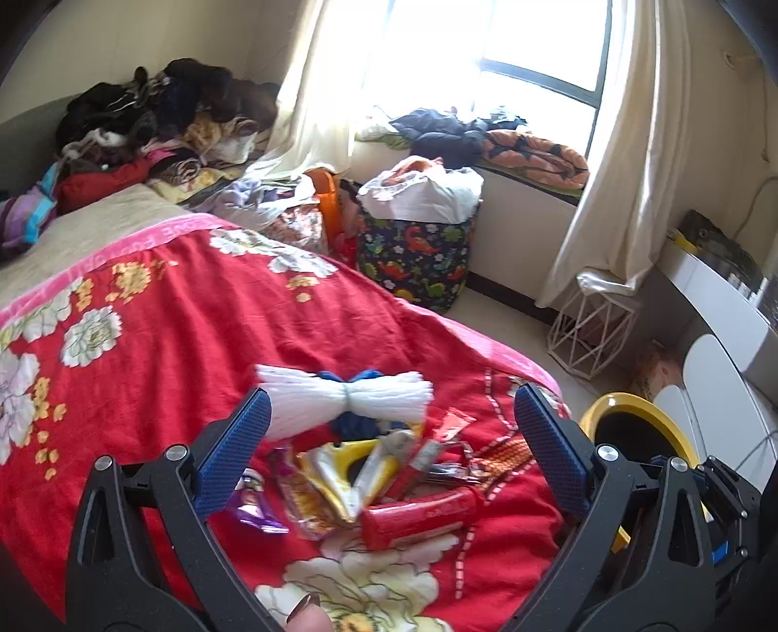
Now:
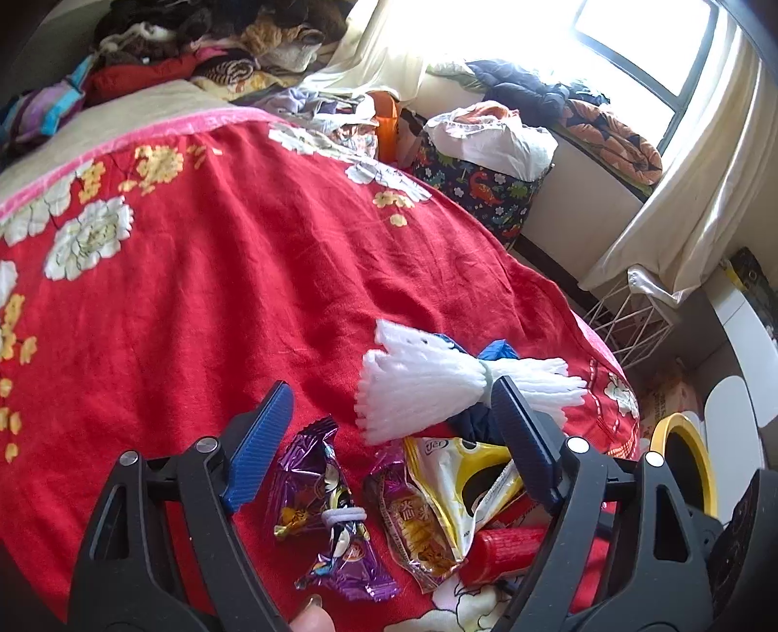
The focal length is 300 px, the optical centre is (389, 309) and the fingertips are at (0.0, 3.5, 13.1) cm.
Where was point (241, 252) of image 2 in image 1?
[193, 339]
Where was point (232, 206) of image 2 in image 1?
[186, 308]
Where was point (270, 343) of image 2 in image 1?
[211, 391]
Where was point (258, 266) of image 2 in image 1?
[204, 346]
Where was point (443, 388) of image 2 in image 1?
[306, 401]
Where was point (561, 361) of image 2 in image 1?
[416, 373]
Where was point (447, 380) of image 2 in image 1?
[308, 396]
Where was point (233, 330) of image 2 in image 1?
[191, 386]
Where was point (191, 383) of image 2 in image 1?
[169, 418]
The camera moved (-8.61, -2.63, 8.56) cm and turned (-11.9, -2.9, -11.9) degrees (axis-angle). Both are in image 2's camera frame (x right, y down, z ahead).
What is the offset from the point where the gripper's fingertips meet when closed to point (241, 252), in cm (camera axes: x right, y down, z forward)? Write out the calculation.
Match in image 1: (193, 339)
Lens distortion: too large to triangulate
Depth ≈ 18.1 cm
Right of the camera ≈ -9.8 cm
Down from the camera ≈ -3.8 cm
From the fingertips = (right, down, depth) − fingertips = (-9.8, -3.8, 18.1) − (0.0, 3.5, 13.1) = (-9.8, -7.3, 5.0) cm
Would closing now pinch that exact spot? no
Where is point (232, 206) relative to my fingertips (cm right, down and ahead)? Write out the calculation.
Match in image 1: (186, 308)
Lens distortion: too large to triangulate
Depth ≈ 21.3 cm
Right of the camera ≈ -13.0 cm
Down from the camera ≈ -8.5 cm
From the fingertips = (right, down, depth) − fingertips = (-13.0, -8.5, 21.3) − (0.0, 3.5, 13.1) = (-13.0, -12.0, 8.2) cm
Would closing now pinch that exact spot? no
